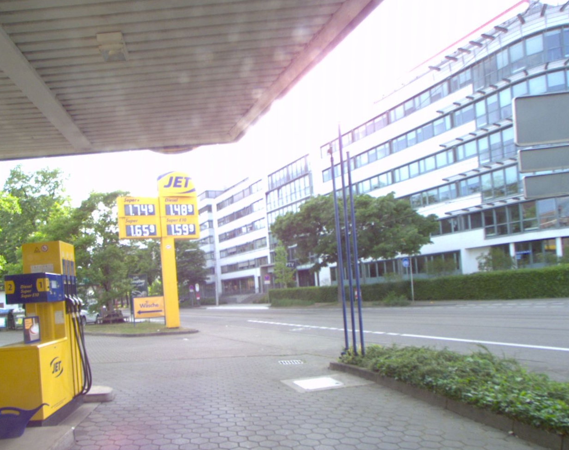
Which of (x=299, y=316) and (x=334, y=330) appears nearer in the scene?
(x=334, y=330)

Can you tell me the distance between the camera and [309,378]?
8.24 meters

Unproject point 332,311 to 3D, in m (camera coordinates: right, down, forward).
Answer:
(3.16, 6.08, 29.96)

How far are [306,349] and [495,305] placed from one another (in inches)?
671

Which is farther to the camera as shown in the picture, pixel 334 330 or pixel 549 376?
pixel 334 330

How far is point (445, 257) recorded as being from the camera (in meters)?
42.6

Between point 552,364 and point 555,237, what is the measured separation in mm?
29729

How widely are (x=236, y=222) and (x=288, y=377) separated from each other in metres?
69.3

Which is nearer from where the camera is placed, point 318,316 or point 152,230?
point 152,230

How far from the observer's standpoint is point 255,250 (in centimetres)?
7121

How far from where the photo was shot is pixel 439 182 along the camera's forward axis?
43.5m

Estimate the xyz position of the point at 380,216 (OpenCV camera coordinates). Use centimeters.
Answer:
(665, -46, 3328)

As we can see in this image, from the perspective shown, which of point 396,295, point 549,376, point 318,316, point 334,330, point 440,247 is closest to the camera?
point 549,376

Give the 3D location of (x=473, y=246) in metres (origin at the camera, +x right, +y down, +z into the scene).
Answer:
(15.82, 2.24, 40.48)

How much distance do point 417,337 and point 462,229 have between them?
29162 mm

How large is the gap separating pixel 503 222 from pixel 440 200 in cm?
641

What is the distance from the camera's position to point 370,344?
1350 centimetres

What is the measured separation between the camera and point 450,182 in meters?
42.5

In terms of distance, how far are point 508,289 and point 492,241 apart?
35.1 feet

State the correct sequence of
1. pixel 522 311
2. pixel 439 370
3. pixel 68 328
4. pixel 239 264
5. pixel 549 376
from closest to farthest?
1. pixel 68 328
2. pixel 439 370
3. pixel 549 376
4. pixel 522 311
5. pixel 239 264

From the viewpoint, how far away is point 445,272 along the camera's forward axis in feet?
133

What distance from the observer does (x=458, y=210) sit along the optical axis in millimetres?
41774

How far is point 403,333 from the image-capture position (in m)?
15.9
